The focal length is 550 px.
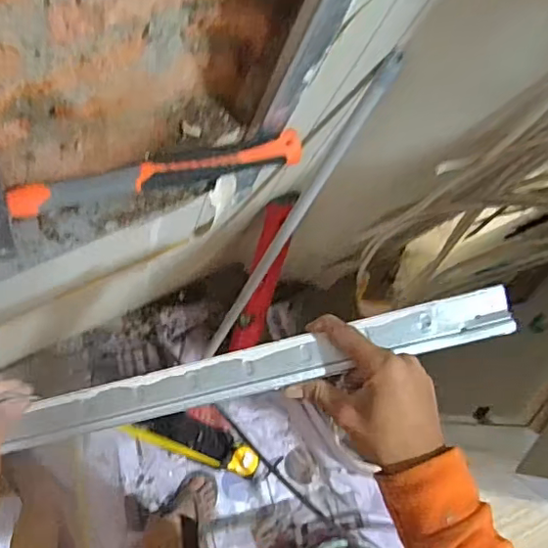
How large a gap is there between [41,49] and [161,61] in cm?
14.2

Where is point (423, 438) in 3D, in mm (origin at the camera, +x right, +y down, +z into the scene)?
(113, 132, 431)

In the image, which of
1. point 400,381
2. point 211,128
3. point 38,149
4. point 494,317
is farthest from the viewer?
point 211,128

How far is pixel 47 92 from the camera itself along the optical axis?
0.527 metres

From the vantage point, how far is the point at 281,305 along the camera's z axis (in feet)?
4.372

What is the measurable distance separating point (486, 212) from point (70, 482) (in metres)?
1.175

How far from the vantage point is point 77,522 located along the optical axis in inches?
48.54

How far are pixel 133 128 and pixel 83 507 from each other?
100.3 centimetres

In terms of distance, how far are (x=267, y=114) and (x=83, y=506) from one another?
1067mm

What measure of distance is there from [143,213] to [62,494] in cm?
94.9

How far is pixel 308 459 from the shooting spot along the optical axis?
1.404 meters

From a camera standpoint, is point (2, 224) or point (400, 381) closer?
point (400, 381)

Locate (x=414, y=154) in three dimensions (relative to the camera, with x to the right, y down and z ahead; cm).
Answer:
(23.0, -18.8, 105.6)

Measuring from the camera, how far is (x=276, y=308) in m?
1.328

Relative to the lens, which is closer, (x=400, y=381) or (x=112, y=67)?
(x=400, y=381)

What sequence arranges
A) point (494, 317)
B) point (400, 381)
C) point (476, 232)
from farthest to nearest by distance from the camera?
point (476, 232) > point (494, 317) > point (400, 381)

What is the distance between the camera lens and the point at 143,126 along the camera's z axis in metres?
0.648

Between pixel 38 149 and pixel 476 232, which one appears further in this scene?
pixel 476 232

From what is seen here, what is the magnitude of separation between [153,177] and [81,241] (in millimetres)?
103

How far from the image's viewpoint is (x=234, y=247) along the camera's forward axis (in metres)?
1.246

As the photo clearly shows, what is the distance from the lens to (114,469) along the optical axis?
4.192ft

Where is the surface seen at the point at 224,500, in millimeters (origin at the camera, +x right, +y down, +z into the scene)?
(-129, 589, 1338)

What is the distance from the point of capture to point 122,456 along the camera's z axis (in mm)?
1283
